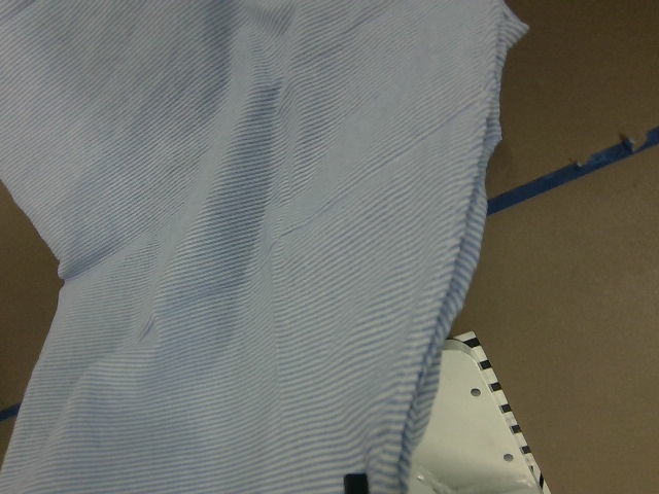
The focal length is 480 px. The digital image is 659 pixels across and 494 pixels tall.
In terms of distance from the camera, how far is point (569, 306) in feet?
1.056

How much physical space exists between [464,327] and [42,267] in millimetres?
343

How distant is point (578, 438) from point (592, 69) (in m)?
0.257

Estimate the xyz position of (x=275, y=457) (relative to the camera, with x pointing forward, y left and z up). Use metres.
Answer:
(0.192, 0.022, -0.086)

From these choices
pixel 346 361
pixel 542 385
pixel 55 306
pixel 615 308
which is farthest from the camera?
pixel 55 306

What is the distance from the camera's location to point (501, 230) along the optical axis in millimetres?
316

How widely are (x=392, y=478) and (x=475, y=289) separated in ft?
0.683

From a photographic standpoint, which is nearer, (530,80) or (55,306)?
(530,80)

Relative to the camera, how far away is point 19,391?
0.447m

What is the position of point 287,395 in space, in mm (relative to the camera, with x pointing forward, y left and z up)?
(200, 18, -63)

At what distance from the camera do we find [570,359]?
1.090ft

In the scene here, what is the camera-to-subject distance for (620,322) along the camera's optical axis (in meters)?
0.318

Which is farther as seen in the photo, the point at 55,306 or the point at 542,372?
the point at 55,306

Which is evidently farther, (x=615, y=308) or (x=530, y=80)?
(x=615, y=308)

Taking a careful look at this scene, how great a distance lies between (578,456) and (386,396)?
0.895 ft

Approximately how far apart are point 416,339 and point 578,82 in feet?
0.670

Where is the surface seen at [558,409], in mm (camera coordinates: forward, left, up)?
(344, -165, -119)

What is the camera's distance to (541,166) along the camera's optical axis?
0.299 m

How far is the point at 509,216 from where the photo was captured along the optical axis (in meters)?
0.312

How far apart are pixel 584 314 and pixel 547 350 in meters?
0.036

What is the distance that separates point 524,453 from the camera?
358mm

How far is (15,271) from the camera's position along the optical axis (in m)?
0.404

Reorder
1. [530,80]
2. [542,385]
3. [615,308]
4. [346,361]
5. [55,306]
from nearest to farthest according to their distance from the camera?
[346,361] < [530,80] < [615,308] < [542,385] < [55,306]
